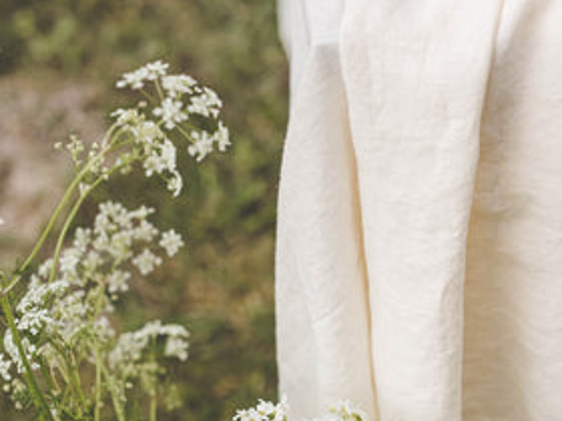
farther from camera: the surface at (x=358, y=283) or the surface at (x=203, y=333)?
the surface at (x=203, y=333)

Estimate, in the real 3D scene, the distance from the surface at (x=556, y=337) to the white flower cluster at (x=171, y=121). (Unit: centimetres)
27.2 cm

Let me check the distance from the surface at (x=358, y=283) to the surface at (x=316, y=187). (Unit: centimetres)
7.3 cm

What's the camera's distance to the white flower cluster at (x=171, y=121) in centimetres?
110.9 cm

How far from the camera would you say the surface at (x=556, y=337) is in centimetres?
112.7 cm

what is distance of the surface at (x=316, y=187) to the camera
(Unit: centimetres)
109.0 cm

